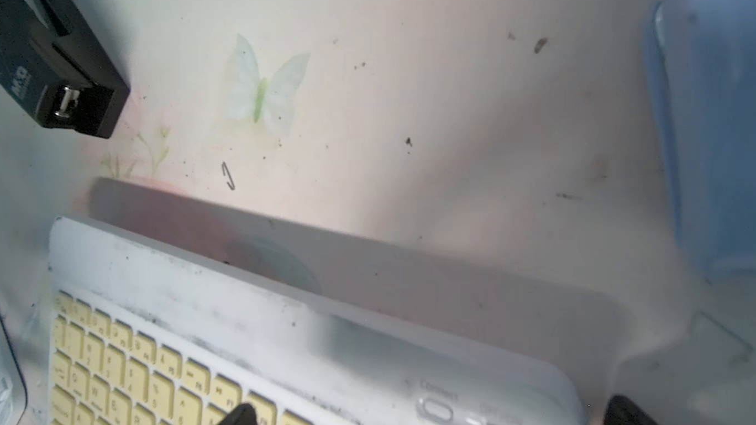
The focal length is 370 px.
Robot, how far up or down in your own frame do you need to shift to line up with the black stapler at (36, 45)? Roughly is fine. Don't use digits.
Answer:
up by seven centimetres
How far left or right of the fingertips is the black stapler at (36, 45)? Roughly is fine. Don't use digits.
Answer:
left by eighteen centimetres
